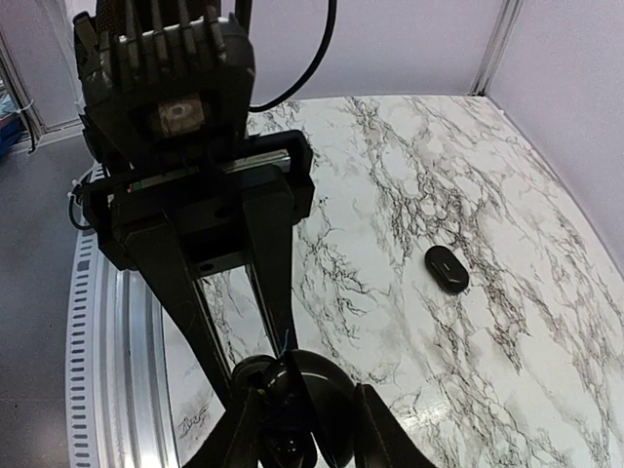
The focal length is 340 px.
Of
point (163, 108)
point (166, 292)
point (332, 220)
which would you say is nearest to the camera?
point (163, 108)

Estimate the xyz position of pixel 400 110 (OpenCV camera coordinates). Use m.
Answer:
(0.183, -0.230, 0.595)

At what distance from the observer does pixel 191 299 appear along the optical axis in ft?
0.37

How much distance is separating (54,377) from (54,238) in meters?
0.20

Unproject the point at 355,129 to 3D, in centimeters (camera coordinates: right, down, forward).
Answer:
(8.7, -17.4, 55.0)

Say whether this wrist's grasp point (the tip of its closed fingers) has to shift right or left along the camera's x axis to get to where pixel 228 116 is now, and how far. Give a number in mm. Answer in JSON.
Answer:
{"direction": "left", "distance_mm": 19}

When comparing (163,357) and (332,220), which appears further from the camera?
(332,220)

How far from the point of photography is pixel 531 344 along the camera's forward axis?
33.7 centimetres

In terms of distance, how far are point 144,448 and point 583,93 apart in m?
0.85

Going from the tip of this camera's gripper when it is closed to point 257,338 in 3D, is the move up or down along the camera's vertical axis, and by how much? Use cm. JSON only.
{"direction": "down", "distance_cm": 5.9}

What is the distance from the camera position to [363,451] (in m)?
0.08

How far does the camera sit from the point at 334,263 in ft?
1.30

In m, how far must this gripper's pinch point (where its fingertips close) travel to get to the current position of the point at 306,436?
0.02

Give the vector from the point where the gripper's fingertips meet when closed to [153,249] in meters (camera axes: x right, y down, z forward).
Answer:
(-0.055, -0.046, 0.018)

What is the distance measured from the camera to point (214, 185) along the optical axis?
126mm

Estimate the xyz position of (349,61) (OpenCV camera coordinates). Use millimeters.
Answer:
(93, -344, 620)

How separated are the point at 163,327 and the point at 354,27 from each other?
59.7 cm

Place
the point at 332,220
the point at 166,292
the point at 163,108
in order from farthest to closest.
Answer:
the point at 332,220 → the point at 166,292 → the point at 163,108

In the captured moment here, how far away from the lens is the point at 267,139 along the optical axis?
14.0cm

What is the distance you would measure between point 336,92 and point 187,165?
621mm

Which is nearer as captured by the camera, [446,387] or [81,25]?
[81,25]

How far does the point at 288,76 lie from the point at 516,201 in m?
0.48

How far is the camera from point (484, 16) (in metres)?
0.57

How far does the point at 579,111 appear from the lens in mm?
463

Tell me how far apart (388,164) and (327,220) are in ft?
0.50

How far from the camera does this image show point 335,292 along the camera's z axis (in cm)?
37.4

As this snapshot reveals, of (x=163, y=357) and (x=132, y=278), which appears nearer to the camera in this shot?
(x=163, y=357)
